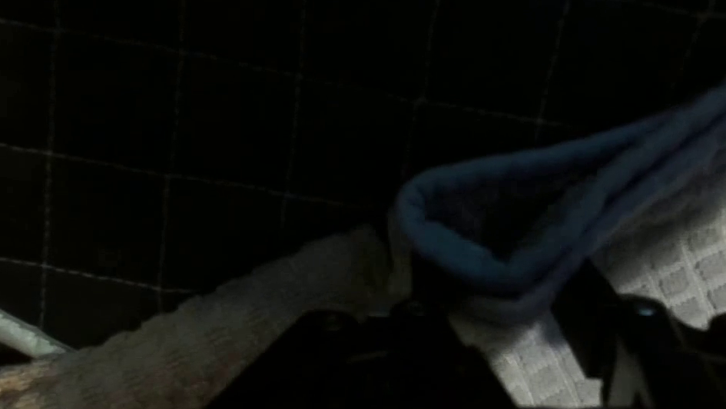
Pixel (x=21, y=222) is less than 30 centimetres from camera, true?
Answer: yes
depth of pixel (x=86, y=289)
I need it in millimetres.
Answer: 172 millimetres
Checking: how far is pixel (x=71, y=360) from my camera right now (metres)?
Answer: 0.171 metres
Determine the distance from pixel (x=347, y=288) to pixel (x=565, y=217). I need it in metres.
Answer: 0.063 metres
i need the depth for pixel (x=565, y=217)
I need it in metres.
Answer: 0.145 metres
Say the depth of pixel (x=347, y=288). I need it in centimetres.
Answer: 16.3 centimetres
